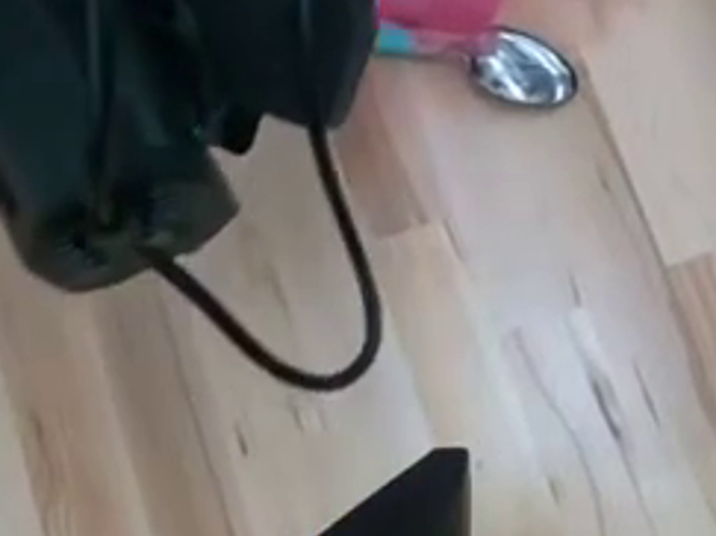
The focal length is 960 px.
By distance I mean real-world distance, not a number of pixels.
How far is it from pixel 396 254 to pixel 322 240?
35mm

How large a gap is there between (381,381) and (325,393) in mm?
26

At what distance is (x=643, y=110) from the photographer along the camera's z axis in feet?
1.523

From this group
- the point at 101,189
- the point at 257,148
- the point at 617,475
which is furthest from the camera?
the point at 257,148

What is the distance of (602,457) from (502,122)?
0.559 feet

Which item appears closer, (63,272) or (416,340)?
(63,272)

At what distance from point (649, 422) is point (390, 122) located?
0.191 m

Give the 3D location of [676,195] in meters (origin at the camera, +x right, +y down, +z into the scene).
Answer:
(0.156, -0.036, 0.451)

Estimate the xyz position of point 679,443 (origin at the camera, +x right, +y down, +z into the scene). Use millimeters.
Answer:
(148, 80, 418)

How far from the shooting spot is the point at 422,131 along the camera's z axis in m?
0.472

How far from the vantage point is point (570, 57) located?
0.475 meters

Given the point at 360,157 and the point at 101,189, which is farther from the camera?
the point at 360,157

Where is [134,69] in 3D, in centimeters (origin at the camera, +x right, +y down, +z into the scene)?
(-5.7, -5.2, 26.6)

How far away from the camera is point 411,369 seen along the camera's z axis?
44.1cm

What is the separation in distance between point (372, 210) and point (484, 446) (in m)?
0.124

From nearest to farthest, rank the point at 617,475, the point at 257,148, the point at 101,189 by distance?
1. the point at 101,189
2. the point at 617,475
3. the point at 257,148

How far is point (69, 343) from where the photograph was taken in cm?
46.0

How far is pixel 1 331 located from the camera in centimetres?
46.5

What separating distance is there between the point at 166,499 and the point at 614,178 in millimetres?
256

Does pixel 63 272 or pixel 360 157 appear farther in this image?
pixel 360 157

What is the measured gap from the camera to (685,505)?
411 mm

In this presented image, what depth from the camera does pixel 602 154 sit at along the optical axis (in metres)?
0.460

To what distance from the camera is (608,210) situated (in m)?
0.452
